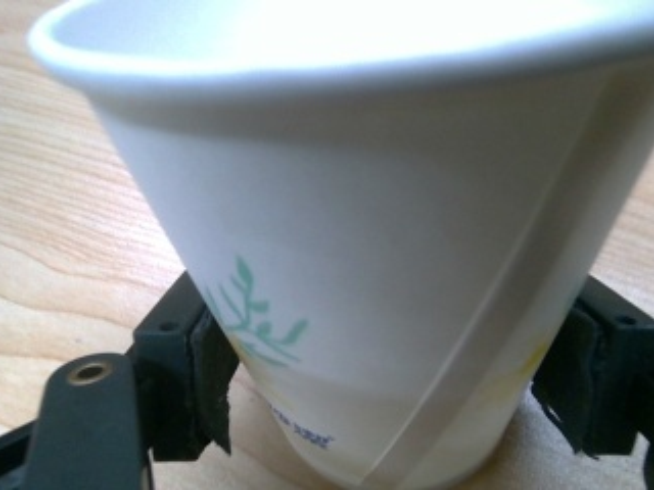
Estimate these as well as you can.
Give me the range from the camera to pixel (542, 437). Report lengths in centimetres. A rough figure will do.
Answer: About 10 cm
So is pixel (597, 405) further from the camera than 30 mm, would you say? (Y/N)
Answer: Y
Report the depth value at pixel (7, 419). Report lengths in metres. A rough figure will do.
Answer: About 0.11 m
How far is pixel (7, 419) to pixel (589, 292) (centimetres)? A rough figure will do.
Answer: About 14 cm
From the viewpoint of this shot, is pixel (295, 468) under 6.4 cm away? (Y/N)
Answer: N
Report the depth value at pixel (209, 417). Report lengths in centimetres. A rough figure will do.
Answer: About 7 cm
